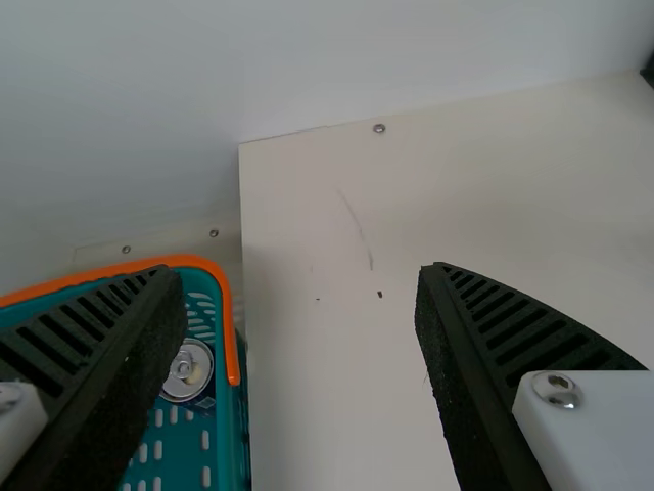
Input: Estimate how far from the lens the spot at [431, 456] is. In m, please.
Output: 0.300
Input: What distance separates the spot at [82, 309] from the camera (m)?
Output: 0.092
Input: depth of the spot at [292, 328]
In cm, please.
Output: 36.3
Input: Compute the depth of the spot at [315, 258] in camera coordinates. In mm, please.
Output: 395
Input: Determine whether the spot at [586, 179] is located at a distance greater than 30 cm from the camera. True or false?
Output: True.
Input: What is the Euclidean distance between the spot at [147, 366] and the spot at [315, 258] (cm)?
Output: 30.3
